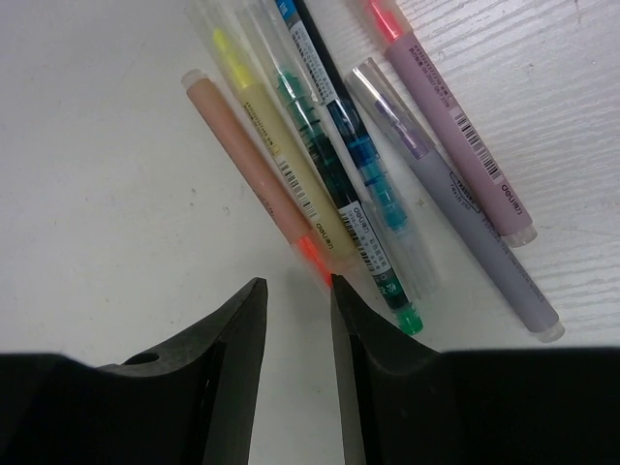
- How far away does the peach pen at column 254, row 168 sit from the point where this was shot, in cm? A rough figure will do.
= 16
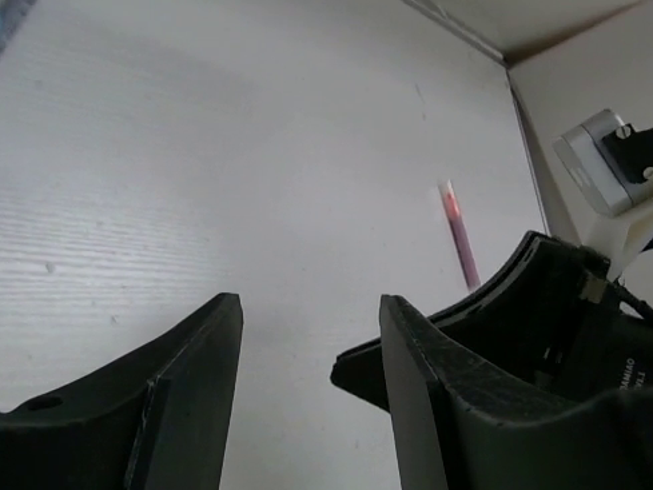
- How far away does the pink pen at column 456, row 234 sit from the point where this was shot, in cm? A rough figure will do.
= 54
